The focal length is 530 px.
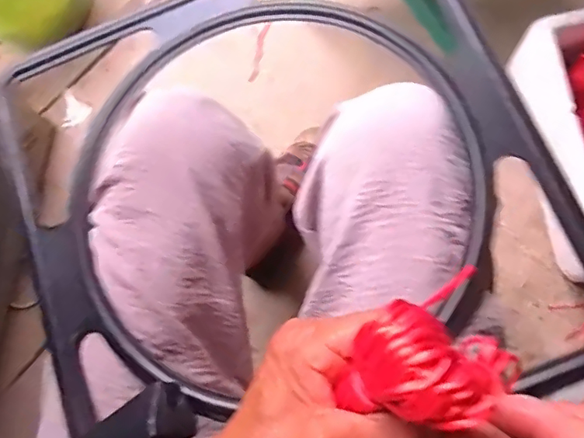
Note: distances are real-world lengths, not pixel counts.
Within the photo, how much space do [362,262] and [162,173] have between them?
0.133 m

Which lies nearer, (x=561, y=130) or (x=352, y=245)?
(x=352, y=245)

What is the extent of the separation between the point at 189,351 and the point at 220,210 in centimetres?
9.5

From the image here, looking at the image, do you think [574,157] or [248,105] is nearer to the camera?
[574,157]

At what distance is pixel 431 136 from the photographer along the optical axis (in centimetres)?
29.5

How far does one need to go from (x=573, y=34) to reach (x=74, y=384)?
26.71 inches

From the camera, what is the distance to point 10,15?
31.14 inches

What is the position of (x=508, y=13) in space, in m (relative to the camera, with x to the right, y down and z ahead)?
(0.340, -0.323, 0.800)

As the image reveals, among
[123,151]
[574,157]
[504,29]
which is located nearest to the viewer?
[123,151]

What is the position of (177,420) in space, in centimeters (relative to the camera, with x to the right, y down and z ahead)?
(-6.0, 10.6, 28.9)

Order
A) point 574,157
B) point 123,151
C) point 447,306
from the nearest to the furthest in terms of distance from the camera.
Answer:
point 447,306, point 123,151, point 574,157

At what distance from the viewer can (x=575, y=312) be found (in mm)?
739

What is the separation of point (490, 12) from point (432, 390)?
78.4 cm

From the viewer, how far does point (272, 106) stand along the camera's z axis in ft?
2.798

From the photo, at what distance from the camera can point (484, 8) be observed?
2.639ft

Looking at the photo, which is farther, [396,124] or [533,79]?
[533,79]

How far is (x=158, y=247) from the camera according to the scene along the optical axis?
0.334 metres

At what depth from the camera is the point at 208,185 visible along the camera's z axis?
337 mm

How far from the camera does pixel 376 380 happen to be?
185 mm

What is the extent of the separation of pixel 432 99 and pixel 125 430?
24.9 cm

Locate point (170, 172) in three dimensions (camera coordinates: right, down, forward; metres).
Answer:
(-0.075, -0.029, 0.328)

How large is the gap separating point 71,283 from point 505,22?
2.442 feet

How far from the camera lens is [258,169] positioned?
0.376m
